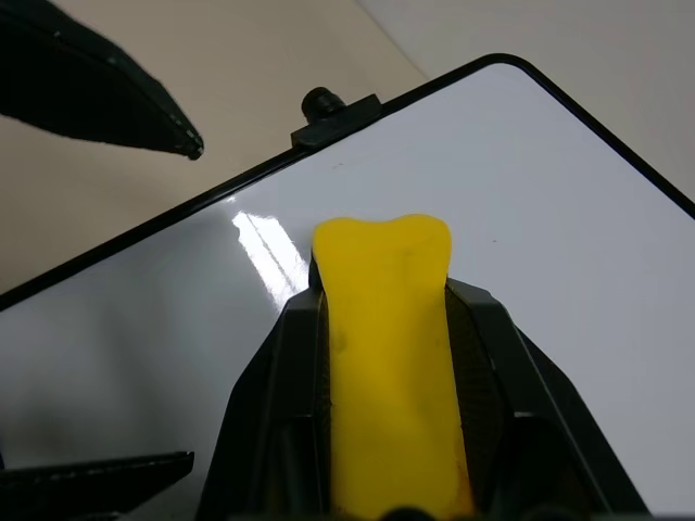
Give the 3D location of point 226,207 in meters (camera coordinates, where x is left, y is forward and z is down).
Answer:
(0.033, 0.122, -0.015)

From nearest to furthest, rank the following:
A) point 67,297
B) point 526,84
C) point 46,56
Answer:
point 46,56 < point 67,297 < point 526,84

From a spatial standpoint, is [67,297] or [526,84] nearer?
[67,297]

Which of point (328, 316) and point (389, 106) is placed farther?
point (389, 106)

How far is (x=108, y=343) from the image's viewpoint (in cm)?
10.4

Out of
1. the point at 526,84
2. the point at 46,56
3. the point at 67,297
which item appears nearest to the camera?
the point at 46,56

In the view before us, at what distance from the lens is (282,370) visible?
6.7cm

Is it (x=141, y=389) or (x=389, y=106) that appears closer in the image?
(x=141, y=389)

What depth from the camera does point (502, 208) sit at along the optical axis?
12.8 cm

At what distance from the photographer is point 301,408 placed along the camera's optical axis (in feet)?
0.199

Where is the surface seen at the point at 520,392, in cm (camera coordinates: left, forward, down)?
(-2.6, 6.3, 1.9)

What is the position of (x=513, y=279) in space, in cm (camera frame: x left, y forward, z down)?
(-4.7, 11.9, 0.5)

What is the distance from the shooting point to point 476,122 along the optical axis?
140 mm

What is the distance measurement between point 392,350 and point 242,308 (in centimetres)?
4.3

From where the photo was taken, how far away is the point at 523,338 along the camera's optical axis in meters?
0.076

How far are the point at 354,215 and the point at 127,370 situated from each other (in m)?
0.071

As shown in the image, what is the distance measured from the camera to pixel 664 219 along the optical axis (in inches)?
5.11

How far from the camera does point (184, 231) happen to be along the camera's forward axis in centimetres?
11.7

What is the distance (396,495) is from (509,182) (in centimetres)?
9.6

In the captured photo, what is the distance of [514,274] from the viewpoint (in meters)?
0.120

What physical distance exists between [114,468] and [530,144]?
0.464 ft

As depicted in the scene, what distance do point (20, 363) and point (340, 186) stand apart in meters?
0.093
